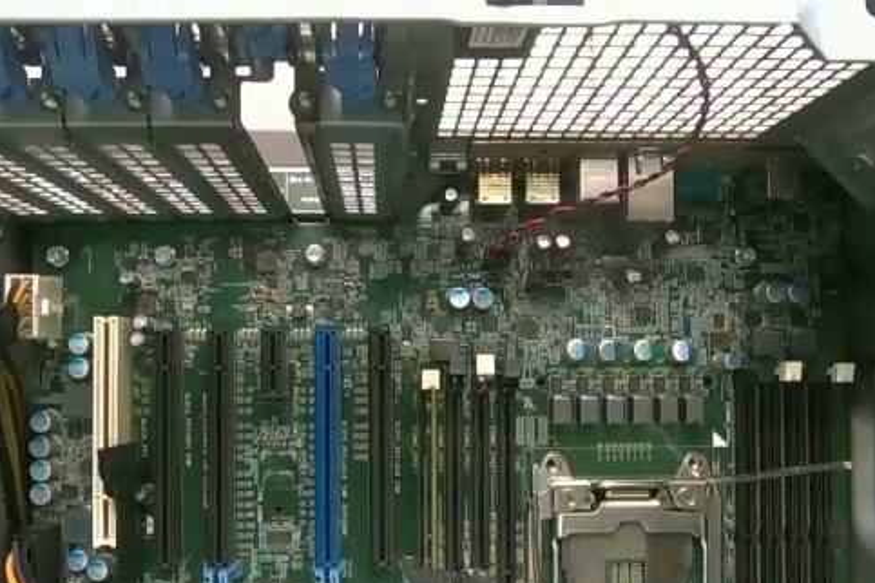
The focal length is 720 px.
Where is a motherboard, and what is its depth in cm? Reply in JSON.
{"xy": [372, 417], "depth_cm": 27.7}
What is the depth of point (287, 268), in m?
0.282
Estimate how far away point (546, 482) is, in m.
0.281
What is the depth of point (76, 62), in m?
0.158
